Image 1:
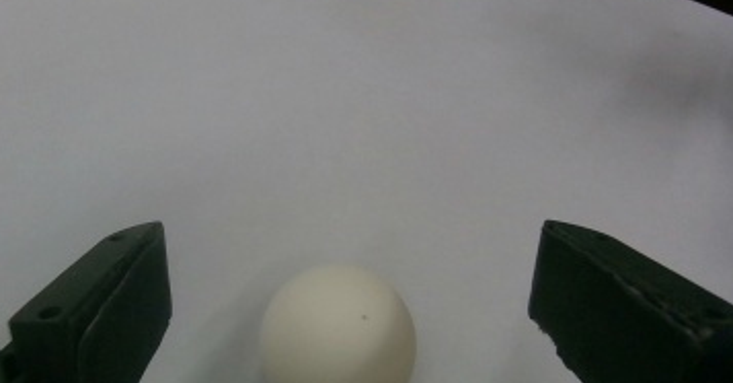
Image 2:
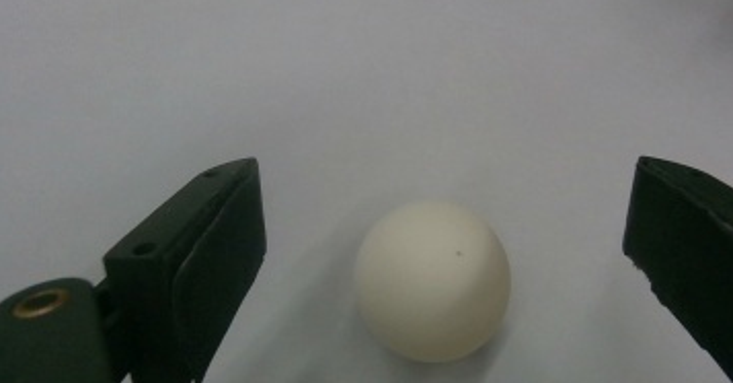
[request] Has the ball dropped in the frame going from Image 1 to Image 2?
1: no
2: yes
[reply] 1
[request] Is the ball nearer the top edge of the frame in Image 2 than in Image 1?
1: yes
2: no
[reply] 1
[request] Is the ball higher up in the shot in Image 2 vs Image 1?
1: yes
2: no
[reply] 1
